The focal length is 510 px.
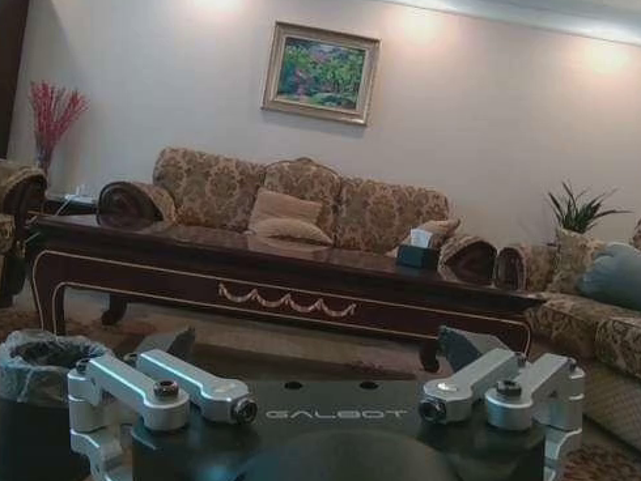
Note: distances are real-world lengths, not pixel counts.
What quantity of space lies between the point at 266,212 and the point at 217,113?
923mm

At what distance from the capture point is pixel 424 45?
3.82 meters

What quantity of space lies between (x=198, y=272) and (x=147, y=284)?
17.3 centimetres

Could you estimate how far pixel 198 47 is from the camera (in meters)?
3.68

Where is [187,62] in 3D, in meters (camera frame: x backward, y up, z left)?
(-3.684, 1.322, 0.980)

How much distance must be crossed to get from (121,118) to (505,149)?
2.89 metres

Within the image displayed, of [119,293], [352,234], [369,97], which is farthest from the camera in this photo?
[369,97]

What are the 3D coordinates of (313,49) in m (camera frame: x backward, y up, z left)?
(-3.745, 1.425, 0.053)

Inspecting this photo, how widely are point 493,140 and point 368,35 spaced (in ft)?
4.04

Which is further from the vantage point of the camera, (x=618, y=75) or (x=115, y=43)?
(x=618, y=75)

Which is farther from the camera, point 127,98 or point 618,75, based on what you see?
point 618,75

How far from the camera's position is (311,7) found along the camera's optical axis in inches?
147.07

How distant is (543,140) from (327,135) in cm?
164.6

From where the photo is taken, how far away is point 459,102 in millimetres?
3868

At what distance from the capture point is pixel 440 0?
3.81 meters

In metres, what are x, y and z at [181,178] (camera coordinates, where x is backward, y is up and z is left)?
(-3.432, 0.424, 0.948)

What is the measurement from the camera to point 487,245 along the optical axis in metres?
2.92

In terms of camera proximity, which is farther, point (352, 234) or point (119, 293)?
point (352, 234)

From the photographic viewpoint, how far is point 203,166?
11.356 ft

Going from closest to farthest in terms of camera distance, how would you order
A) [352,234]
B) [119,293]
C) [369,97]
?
[119,293] → [352,234] → [369,97]

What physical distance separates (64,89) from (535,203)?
361.4 cm

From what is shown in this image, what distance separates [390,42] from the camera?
3.80m

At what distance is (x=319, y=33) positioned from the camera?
3735 mm
